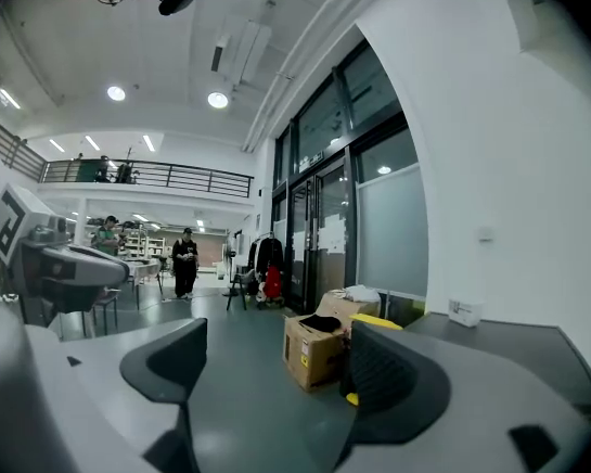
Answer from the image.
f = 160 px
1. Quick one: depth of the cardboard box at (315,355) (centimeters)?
102.7
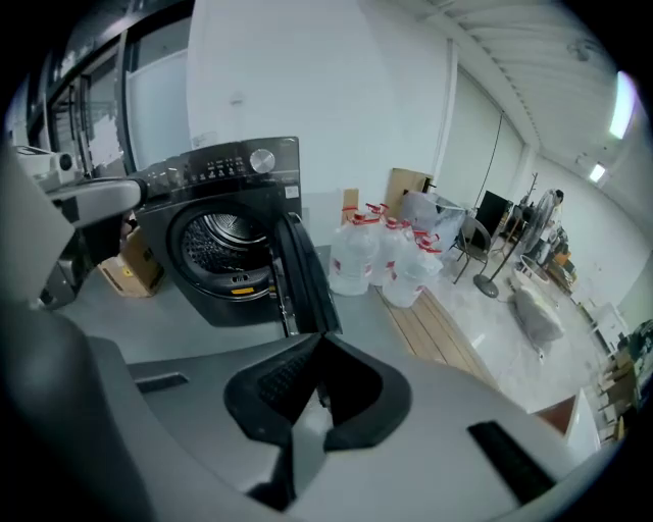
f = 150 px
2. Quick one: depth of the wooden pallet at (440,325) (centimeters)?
93.7
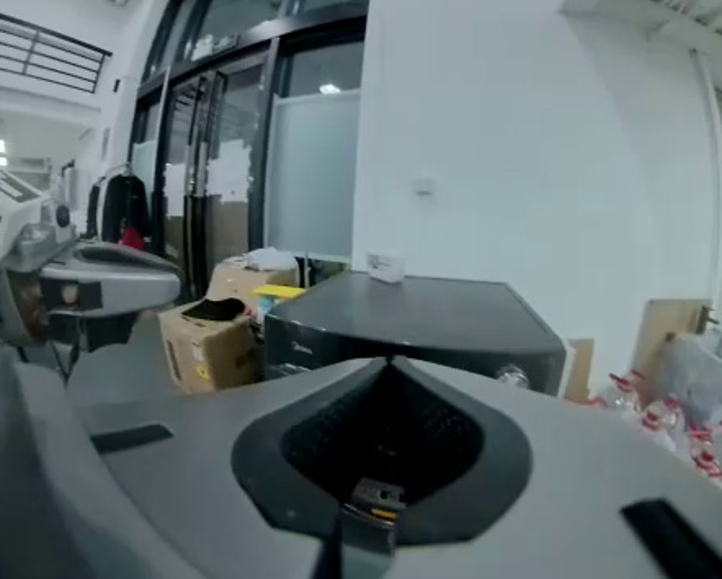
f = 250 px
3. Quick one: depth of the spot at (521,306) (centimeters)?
55.2
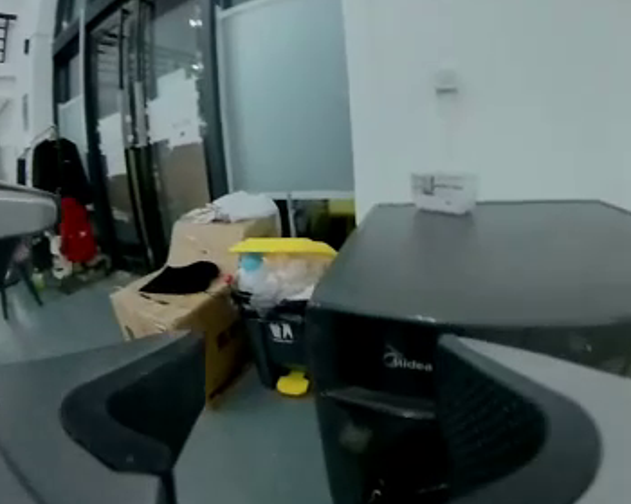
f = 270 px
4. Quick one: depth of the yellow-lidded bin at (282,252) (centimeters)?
92.0
